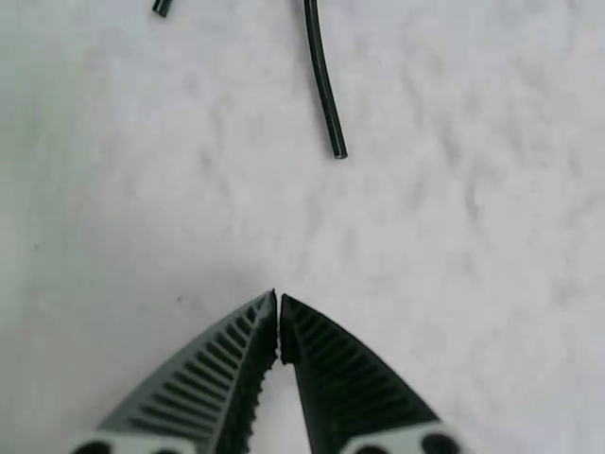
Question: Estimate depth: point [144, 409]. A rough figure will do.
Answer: approximately 9 centimetres

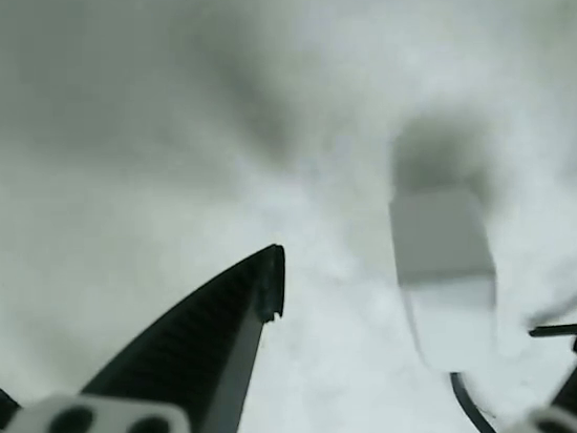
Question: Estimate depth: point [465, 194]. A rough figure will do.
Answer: approximately 14 centimetres

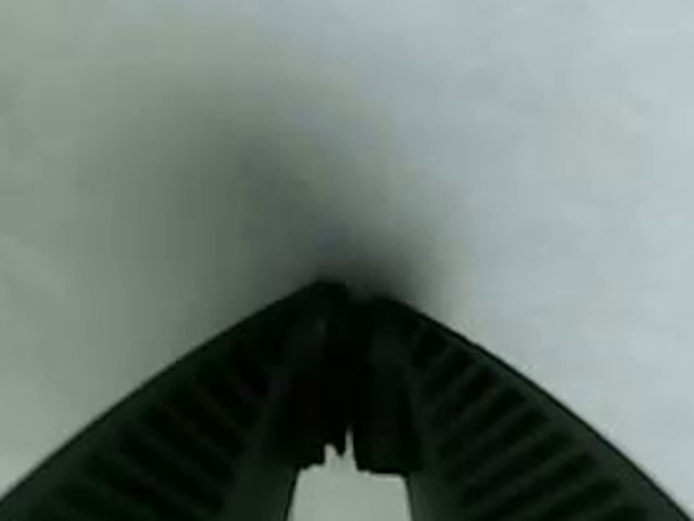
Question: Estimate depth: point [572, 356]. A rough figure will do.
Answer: approximately 15 centimetres

